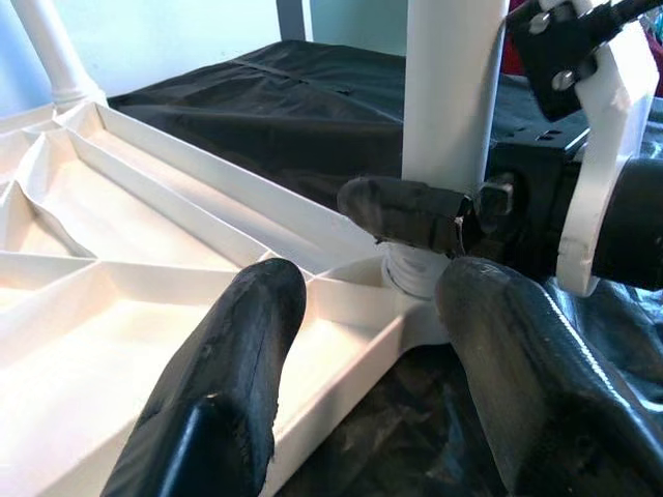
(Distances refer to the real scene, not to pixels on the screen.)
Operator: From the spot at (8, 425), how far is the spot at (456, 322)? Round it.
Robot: around 19cm
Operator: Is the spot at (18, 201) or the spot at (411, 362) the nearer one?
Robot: the spot at (411, 362)
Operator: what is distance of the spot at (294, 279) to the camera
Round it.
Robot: around 10cm
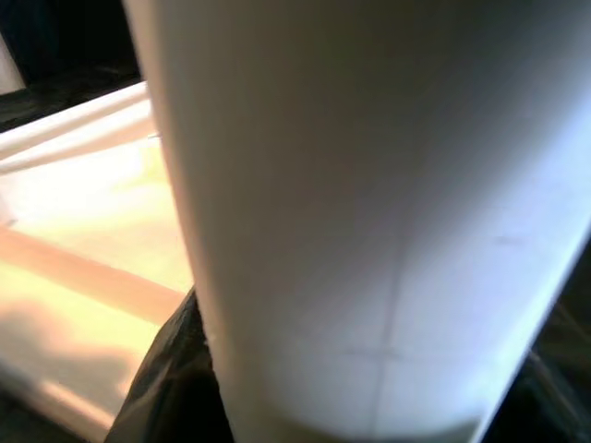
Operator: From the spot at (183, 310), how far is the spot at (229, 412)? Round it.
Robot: around 2cm
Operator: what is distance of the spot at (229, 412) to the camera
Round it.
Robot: around 6cm
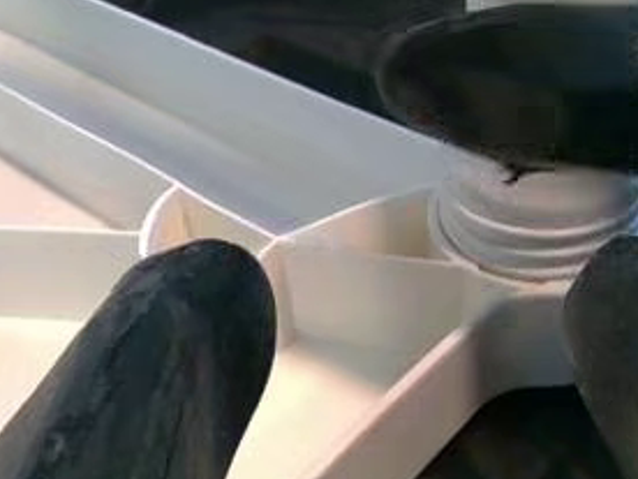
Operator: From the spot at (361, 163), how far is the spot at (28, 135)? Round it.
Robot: around 10cm
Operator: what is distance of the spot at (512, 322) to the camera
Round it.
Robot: around 18cm
